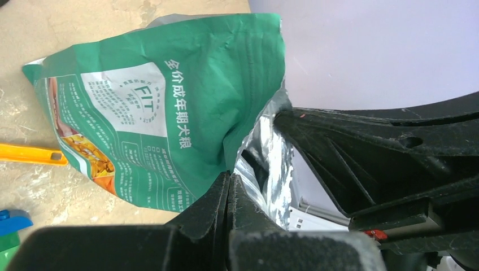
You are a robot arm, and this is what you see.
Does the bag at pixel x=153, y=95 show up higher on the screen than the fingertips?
Yes.
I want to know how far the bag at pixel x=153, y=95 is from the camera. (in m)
0.170 m.
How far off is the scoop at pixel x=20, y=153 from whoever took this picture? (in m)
0.317 m.
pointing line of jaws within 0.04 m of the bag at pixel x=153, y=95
No.
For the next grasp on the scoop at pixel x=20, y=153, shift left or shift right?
Left.
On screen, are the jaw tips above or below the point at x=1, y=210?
Above.
